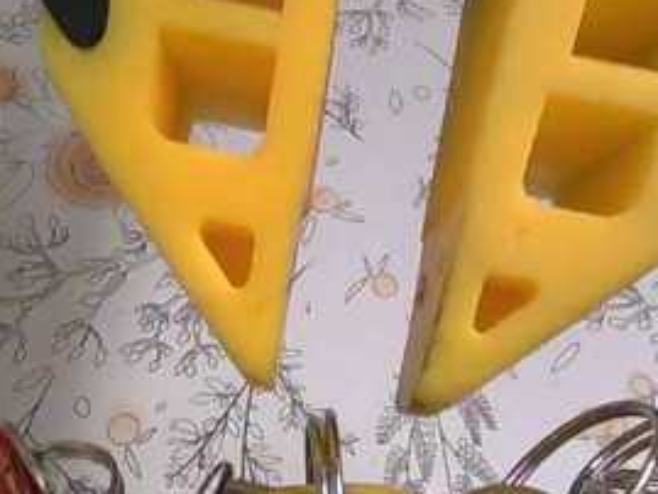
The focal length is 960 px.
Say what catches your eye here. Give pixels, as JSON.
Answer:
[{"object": "thin pale silver wire hoop", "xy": [326, 458]}]

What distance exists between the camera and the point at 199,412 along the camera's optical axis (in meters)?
0.271

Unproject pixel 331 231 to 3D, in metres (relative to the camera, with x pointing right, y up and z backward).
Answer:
(0.001, 0.006, -0.310)

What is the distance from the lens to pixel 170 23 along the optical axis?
0.270 ft

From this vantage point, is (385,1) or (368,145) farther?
(385,1)

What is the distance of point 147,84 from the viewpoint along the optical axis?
0.083 m

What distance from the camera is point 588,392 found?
28.3 cm

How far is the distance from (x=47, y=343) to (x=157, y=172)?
209mm

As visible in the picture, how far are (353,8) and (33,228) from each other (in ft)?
0.505

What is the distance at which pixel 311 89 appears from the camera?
8.3 centimetres

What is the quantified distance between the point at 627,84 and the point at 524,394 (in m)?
0.209

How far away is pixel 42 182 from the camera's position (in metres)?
0.313

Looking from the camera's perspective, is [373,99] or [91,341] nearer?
[91,341]

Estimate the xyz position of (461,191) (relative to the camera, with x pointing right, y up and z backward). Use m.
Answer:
(0.012, 0.005, -0.087)

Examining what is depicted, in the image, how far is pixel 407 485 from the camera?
0.263 metres

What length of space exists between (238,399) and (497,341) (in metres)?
0.193

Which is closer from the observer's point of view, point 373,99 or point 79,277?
point 79,277

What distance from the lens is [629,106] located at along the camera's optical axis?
0.083 m
